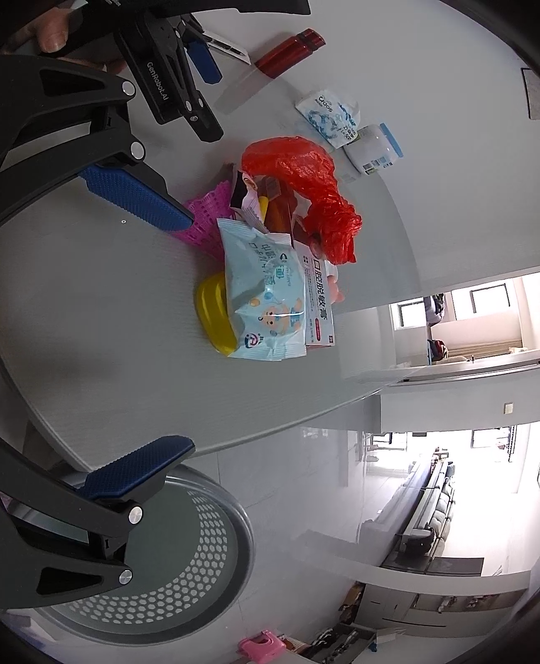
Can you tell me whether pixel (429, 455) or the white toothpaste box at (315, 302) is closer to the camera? The white toothpaste box at (315, 302) is the nearer one.
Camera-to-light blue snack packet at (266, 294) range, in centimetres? Around 16.4 cm.
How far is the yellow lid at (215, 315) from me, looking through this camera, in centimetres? The camera is 17.9 cm from the yellow lid at (215, 315).
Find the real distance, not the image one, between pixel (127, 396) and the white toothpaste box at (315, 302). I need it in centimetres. It comes to 18.7 cm.
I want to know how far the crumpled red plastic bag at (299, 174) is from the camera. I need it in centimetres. I'd estimate 18.6 cm.
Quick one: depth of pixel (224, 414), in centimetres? 20.0 cm or so.
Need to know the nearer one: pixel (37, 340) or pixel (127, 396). That's pixel (37, 340).
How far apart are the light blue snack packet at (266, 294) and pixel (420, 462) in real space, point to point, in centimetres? Around 525.7 cm, point to point.
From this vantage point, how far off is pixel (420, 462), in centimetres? That's 363.3 cm.
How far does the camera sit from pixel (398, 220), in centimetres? Its depth is about 89.7 cm.
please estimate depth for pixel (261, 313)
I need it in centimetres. 16.7 cm or so.
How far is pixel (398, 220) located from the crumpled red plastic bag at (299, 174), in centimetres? ~98.0 cm
